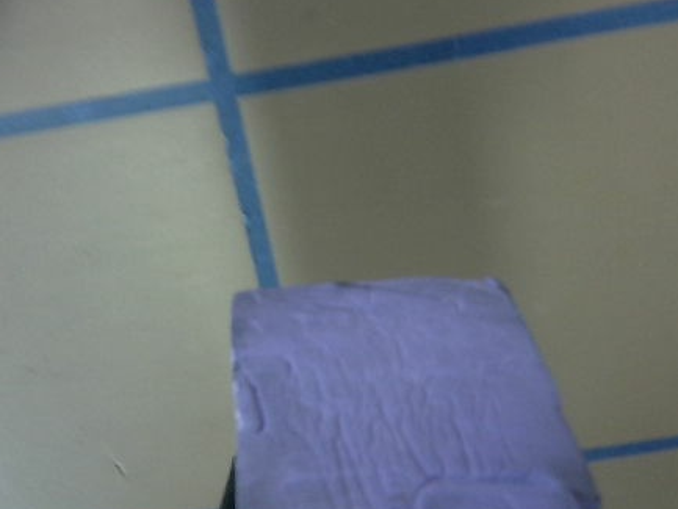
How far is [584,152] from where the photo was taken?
321mm

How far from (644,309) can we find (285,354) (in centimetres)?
27.9

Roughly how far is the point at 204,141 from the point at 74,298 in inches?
4.02

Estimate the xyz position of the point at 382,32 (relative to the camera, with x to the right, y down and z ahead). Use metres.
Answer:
(0.018, -0.090, 0.290)

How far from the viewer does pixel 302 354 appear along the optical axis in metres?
0.138

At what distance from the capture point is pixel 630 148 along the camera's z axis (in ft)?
1.054

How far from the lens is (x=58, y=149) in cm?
30.7

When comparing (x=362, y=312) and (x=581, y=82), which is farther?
(x=581, y=82)

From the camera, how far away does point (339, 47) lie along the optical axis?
0.292m

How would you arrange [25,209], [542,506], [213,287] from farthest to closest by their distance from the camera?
1. [213,287]
2. [25,209]
3. [542,506]

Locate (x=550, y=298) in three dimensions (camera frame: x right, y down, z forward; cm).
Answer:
(10.4, 2.1, 35.8)

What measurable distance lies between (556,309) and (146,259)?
20.0 cm

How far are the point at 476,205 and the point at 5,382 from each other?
0.812 ft

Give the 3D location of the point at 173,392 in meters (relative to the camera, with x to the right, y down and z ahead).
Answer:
(-0.085, 0.070, 0.372)

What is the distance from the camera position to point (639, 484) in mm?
424

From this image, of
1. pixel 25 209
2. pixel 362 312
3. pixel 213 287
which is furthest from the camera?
pixel 213 287

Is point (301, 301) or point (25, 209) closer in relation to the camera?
point (301, 301)

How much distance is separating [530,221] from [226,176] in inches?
5.55

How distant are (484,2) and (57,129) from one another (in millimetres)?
184

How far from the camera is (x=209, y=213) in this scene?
1.067 feet

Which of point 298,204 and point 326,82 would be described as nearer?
point 326,82

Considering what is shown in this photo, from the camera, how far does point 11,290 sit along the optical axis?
0.338 meters

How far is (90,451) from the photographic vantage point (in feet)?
1.273
